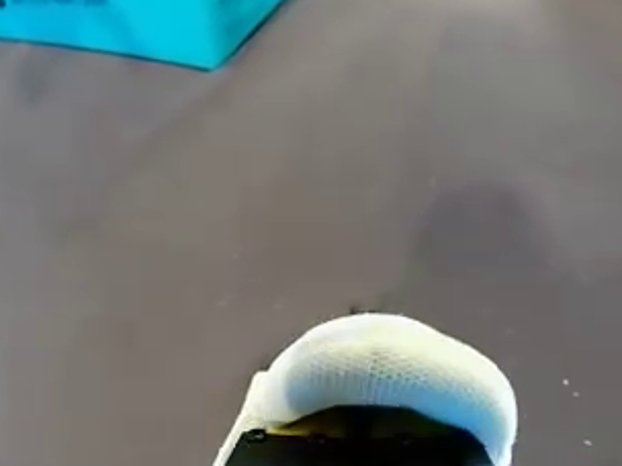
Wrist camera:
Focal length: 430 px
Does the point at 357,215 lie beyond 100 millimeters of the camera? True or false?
True.
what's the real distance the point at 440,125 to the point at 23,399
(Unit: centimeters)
About 27 centimeters.
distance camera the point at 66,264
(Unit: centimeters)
About 20 centimeters.
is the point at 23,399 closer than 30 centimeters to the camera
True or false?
True.
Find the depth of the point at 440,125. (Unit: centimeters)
About 24 centimeters.
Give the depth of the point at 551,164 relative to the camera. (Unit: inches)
About 9 inches.
